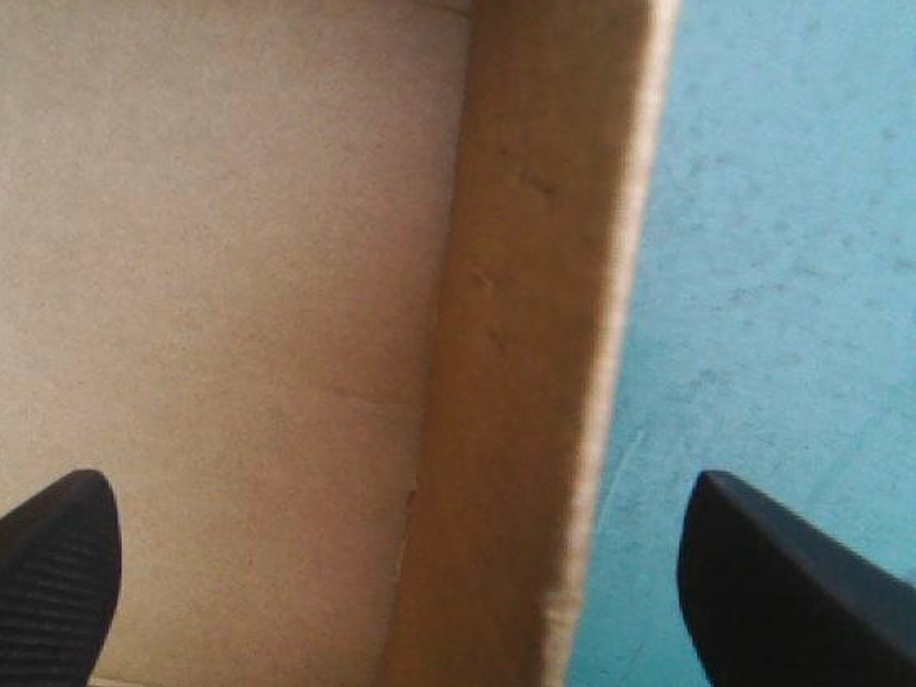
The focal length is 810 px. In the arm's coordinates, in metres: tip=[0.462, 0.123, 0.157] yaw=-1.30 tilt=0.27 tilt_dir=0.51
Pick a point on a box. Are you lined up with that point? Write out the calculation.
Box: pixel (263, 245)
Where the gripper would land: (411, 424)
Error right in the image ≈ -0.035 m
Error up in the image ≈ 0.041 m
Image right, in the arm's axes = (cos(yaw), sin(yaw)) = (cos(-1.30), sin(-1.30)) = (0.267, -0.964)
Image up, in the arm's axes = (-sin(yaw), cos(yaw)) = (0.964, 0.267)
Move = error right × image right + error up × image up = -0.035 × (0.267, -0.964) + 0.041 × (0.964, 0.267) = (0.030, 0.045) m
Goal = tip + move = (0.462, 0.123) + (0.030, 0.045) = (0.492, 0.168) m
Length of the move = √(0.030² + 0.045²) = 0.054 m
Lined up (within 0.02 m)? 0.054 ≥ 0.02, so no
